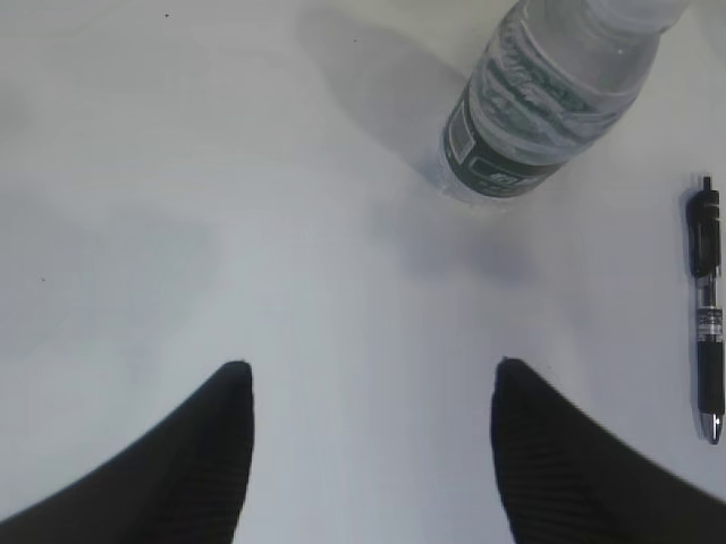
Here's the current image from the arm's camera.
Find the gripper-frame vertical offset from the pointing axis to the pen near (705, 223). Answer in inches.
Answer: The up/down offset of the pen near (705, 223) from the tool axis, in the end effector's frame, is 0.8 in down.
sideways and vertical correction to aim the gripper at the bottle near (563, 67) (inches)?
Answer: Roughly 2.4 in to the right and 2.5 in up.
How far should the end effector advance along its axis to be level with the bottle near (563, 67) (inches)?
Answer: 3.5 in or so.
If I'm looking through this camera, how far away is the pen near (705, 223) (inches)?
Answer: Maybe 11.8 in.
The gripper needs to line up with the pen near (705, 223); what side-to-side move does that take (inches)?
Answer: Should be 7.0 in to the right.
